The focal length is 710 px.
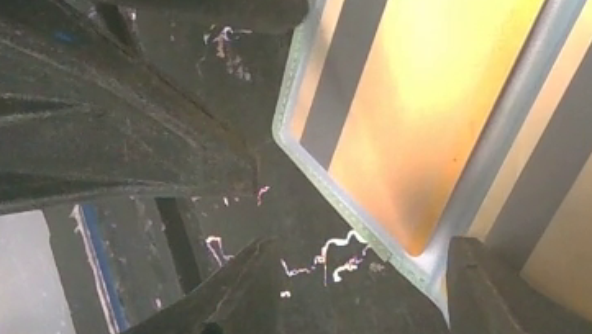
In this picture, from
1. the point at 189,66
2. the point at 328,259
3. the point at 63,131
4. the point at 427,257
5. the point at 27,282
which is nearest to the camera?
the point at 63,131

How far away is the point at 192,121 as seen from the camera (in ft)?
0.459

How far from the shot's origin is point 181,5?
0.610 ft

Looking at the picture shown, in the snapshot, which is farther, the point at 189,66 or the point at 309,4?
the point at 189,66

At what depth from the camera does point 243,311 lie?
0.114 meters

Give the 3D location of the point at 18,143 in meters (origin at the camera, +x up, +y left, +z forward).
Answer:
(0.005, 0.054, 0.146)

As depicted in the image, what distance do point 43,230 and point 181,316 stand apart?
0.317 m

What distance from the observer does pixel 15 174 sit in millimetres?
152

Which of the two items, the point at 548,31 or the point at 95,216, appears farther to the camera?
the point at 95,216

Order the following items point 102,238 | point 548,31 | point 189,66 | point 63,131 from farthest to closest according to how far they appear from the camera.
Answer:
point 102,238 → point 189,66 → point 63,131 → point 548,31

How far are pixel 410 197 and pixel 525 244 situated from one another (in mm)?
36

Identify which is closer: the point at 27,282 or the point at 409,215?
the point at 409,215

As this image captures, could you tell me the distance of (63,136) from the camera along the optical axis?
14.4 centimetres

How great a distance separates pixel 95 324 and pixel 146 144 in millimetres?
239

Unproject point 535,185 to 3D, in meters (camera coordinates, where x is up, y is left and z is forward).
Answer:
(-0.004, -0.045, 0.129)

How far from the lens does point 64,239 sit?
0.373m

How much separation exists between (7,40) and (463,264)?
88mm

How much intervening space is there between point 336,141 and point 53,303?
0.281m

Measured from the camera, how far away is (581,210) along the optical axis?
12.0cm

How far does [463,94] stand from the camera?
0.470 ft

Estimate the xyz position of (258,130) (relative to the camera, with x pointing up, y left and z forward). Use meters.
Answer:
(0.012, 0.011, 0.226)

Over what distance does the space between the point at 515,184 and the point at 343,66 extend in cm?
5.6

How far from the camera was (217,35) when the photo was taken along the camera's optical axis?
236 millimetres
